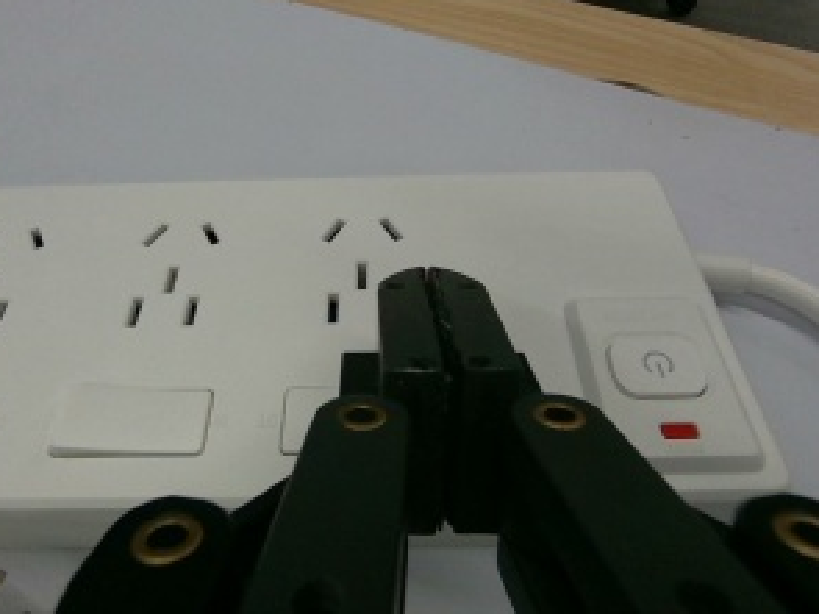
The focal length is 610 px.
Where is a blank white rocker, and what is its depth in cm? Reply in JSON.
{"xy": [129, 420], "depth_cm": 11.6}
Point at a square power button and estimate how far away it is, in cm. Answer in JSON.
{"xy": [659, 365], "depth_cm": 11.8}
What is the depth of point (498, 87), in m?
0.224
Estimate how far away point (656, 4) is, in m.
1.452
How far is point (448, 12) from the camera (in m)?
0.302
